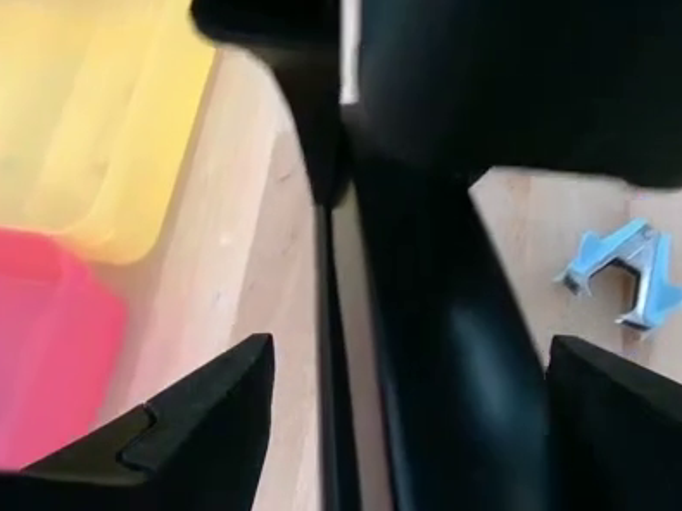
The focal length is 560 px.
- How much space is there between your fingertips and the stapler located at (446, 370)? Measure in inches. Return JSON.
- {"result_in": 0.8}
